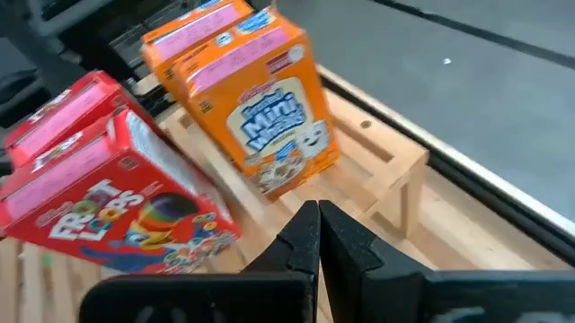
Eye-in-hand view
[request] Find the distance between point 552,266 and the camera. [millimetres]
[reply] Depth: 303 millimetres.
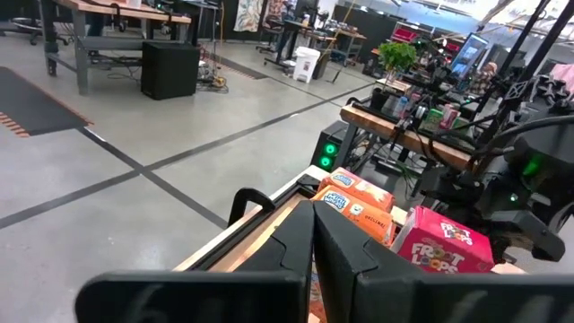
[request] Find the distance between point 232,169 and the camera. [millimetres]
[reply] Depth: 2367 millimetres.
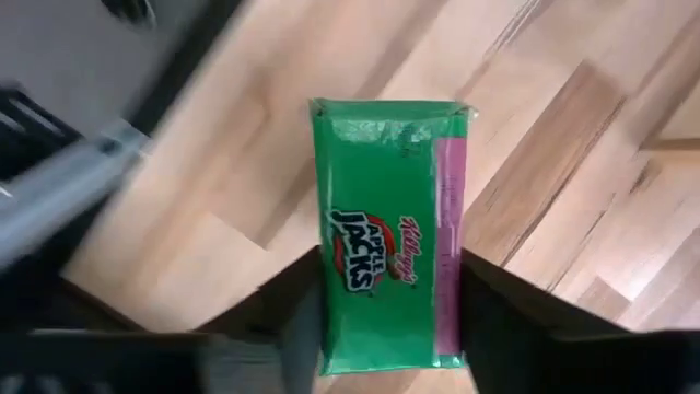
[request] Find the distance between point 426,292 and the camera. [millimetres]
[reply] Depth: 95 millimetres.
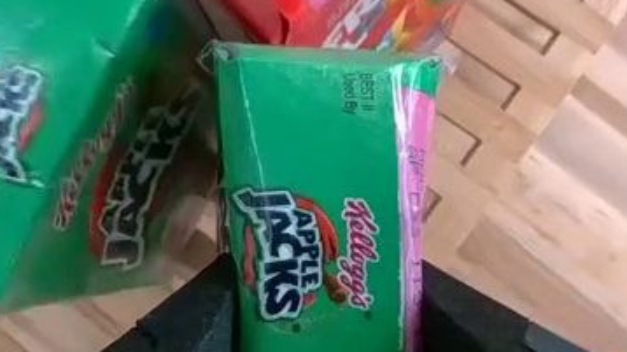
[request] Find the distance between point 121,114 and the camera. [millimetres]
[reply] Depth: 117 millimetres.
